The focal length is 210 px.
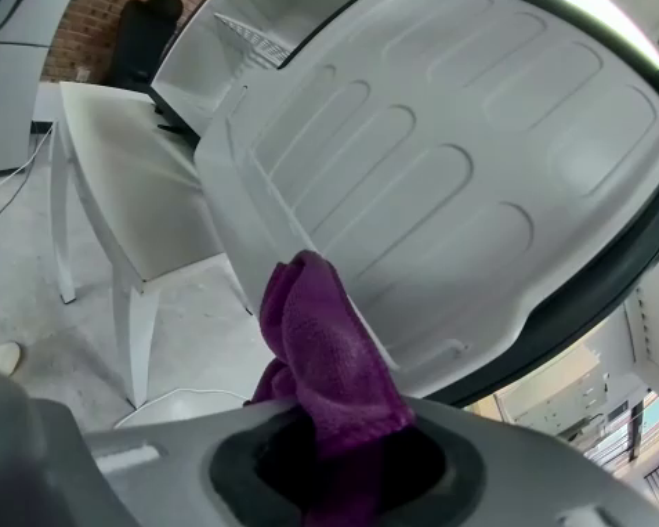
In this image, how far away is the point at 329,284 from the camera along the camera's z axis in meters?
0.106

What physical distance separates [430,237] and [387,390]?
10.3 cm

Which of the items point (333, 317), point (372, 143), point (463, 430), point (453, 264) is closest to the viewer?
point (463, 430)

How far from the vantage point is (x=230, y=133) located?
222mm

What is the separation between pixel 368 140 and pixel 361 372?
17.1 cm

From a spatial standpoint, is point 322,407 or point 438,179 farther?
point 438,179

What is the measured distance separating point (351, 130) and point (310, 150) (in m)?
0.043

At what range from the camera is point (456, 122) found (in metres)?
0.126

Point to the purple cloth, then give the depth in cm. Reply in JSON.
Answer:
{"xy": [326, 356], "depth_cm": 8.4}

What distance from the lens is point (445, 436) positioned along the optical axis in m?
0.053

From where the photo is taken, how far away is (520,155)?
4.05 inches

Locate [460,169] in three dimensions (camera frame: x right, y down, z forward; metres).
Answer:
(0.088, -0.068, 0.125)

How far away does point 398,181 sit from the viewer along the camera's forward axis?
0.481 feet

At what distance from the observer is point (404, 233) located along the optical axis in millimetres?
142

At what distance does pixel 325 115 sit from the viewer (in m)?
0.185

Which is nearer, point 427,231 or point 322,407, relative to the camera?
point 322,407

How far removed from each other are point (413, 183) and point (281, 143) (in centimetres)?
14.8

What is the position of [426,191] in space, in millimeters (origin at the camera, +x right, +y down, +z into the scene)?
(67, -52, 136)
